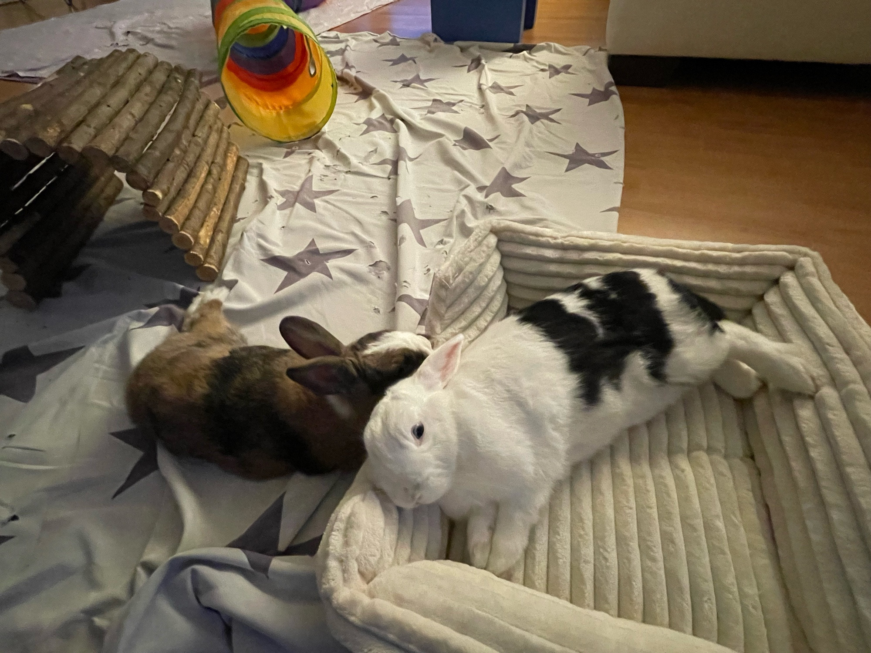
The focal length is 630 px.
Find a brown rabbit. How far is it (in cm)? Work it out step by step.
Location: (267, 393)
Endpoints: (126, 398), (419, 365)
Size in pixels = sqrt((419 - 126)**2 + (398 - 365)**2) = 295 px
Real size ~ 32.0 cm
Depth = focal length * real size / size in pixels = 630 * 32.0 / 295 = 68.3 cm
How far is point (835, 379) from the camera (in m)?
0.641
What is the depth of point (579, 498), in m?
0.645
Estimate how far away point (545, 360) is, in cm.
61.1
